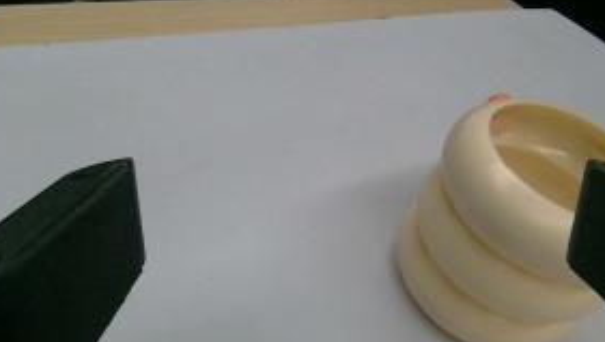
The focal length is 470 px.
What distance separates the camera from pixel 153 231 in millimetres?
255

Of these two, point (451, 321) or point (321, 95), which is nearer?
point (451, 321)

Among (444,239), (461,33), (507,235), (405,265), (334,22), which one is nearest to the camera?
(507,235)

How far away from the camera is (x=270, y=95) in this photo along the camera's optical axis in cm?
35.9

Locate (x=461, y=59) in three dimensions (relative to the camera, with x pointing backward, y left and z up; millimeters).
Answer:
(-457, -159, 111)

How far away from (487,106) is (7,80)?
11.93 inches

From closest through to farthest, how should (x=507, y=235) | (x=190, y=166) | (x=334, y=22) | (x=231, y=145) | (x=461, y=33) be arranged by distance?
(x=507, y=235) < (x=190, y=166) < (x=231, y=145) < (x=334, y=22) < (x=461, y=33)

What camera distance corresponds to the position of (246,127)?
1.074 ft

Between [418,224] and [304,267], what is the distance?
2.60 inches

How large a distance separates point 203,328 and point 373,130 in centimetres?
19.5

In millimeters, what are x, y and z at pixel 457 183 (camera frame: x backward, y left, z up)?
(-200, -68, -6)

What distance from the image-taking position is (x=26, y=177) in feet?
0.868

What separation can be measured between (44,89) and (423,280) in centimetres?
27.2

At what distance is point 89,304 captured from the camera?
7.6 centimetres

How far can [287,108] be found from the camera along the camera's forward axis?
0.351 m

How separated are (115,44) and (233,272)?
0.227 metres

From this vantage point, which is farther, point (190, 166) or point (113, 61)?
point (113, 61)

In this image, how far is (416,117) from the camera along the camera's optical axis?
0.374m

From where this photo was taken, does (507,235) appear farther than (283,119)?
No

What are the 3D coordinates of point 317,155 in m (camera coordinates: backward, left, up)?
(-0.320, -0.011, 0.010)

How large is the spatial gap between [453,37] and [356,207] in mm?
283

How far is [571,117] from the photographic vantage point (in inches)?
9.10

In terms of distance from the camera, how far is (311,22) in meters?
0.490
